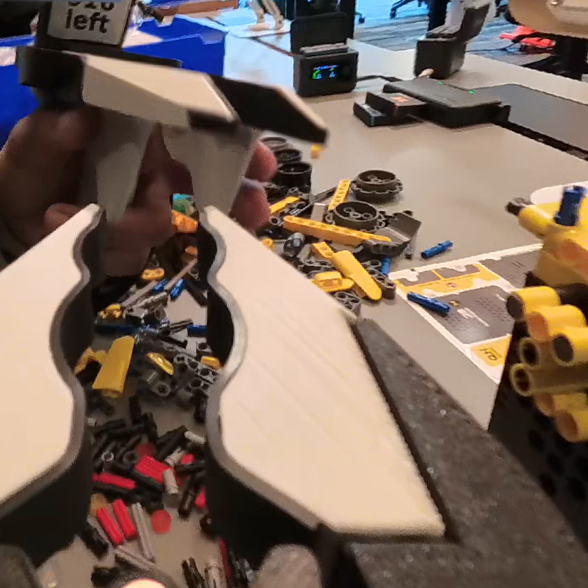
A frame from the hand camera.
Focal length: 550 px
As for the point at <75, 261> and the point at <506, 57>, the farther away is the point at <506, 57>.
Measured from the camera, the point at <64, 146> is 21.7 cm away.
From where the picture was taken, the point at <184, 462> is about 22.9 cm away.
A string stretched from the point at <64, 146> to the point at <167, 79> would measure 8.1 cm.
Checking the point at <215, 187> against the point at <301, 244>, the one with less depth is the point at <215, 187>.
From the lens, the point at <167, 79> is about 16.2 cm away.
